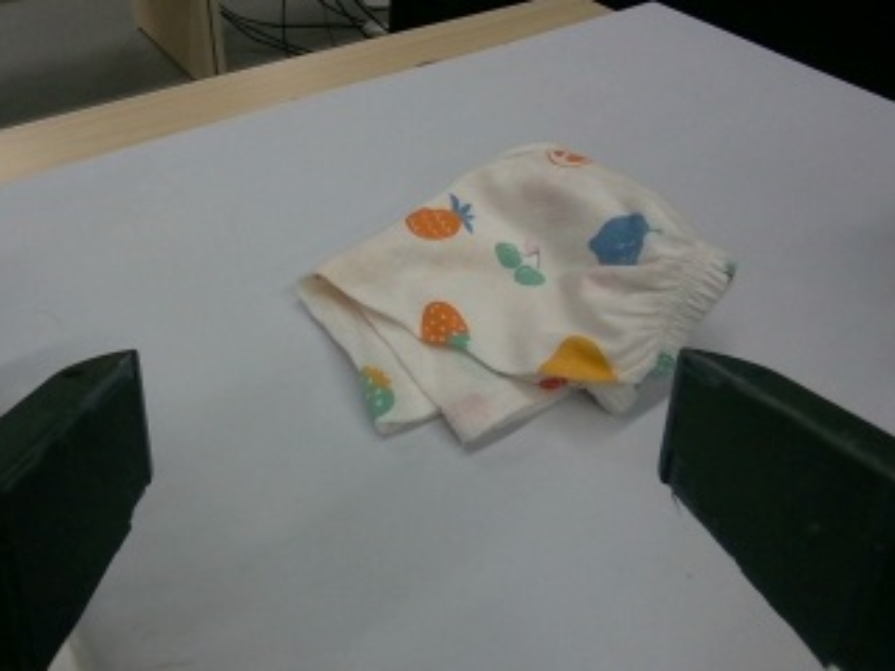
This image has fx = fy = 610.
Q1. How broad is the cloth at <541, 283> in mm? Reply in plain English.
A1. Around 158 millimeters across.

Q2. How far does the cloth at <541, 283> lie from the point of view of this shot in mm? Reply in plain English.
A2. The cloth at <541, 283> sits about 290 millimeters away.

